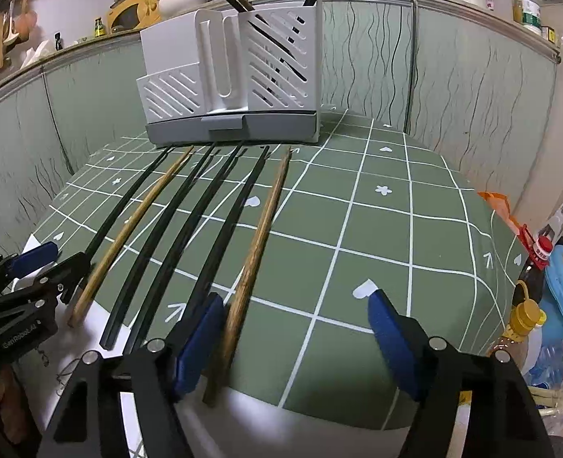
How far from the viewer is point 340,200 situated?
0.187 metres

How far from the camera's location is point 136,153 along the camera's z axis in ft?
1.038

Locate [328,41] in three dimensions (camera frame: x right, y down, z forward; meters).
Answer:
(0.113, -0.490, 0.498)

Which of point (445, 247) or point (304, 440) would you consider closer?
point (304, 440)

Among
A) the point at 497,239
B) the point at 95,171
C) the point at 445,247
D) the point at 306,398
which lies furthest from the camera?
the point at 95,171

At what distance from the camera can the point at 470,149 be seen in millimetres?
500

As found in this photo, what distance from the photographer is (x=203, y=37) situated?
0.209 metres

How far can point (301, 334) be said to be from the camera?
0.366 feet

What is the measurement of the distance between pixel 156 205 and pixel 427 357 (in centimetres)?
22.1

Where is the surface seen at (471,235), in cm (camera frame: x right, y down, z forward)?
(14.1, 0.4, 14.5)

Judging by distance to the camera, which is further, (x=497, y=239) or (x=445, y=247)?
(x=497, y=239)

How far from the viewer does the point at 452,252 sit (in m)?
0.138

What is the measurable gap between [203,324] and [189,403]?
0.043 metres

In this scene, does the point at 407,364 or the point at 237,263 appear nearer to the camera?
the point at 407,364

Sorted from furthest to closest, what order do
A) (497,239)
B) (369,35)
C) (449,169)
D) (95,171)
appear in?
(369,35)
(95,171)
(449,169)
(497,239)

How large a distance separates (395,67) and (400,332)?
0.642m

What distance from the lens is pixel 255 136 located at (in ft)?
0.898

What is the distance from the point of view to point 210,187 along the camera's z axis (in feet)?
0.678

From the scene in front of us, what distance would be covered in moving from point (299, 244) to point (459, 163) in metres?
0.647

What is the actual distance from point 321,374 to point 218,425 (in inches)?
2.06

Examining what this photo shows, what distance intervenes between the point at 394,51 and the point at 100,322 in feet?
2.339

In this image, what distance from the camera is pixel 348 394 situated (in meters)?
0.087

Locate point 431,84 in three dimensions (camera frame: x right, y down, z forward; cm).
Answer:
(36.5, -36.3, 45.1)
